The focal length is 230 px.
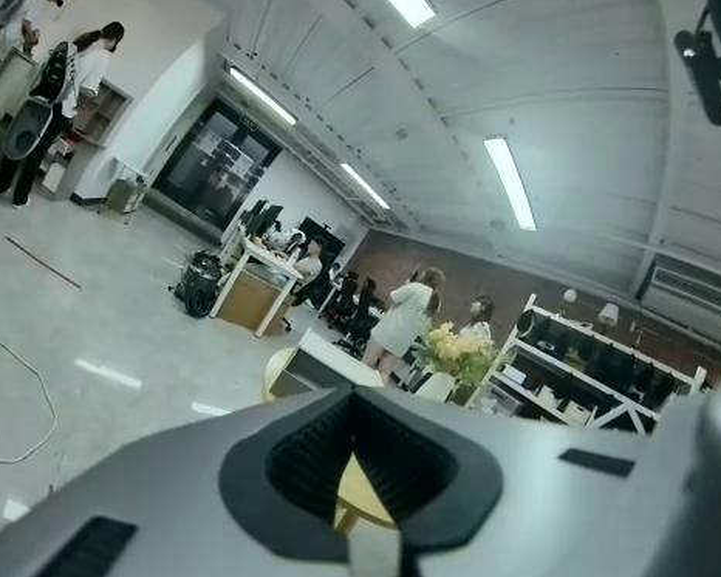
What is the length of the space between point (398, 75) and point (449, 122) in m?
0.717

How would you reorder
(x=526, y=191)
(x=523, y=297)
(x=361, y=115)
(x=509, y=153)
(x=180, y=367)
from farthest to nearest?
(x=523, y=297) > (x=361, y=115) > (x=526, y=191) > (x=509, y=153) > (x=180, y=367)

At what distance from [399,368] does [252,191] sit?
4.211 metres

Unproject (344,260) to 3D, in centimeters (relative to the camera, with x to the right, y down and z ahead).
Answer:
(-36.8, -63.4, 526.2)

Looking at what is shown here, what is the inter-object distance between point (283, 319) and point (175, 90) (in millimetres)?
3455

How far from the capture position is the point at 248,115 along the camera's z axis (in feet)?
11.343

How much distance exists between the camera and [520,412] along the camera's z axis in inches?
84.42

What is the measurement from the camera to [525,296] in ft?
9.954

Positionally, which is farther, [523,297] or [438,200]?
[438,200]

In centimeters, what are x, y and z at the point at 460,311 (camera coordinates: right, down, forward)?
(160.3, 38.5, 362.4)

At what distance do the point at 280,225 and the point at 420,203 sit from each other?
2678 mm

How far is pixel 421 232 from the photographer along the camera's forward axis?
487.0cm

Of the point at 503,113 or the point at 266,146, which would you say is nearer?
the point at 503,113

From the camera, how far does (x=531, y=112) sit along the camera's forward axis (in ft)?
4.414

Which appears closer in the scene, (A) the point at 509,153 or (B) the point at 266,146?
(A) the point at 509,153

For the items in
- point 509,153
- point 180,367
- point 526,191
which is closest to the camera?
point 180,367

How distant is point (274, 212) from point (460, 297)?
308.7 cm

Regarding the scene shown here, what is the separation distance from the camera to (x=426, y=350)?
59.7 cm

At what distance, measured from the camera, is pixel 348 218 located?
5.095 meters

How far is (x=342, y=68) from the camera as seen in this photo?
193.9 centimetres

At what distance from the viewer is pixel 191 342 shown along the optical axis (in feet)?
4.593

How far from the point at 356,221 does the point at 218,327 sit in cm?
405.3

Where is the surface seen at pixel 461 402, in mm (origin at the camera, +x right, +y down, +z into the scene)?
(1397, 1585, 2954)
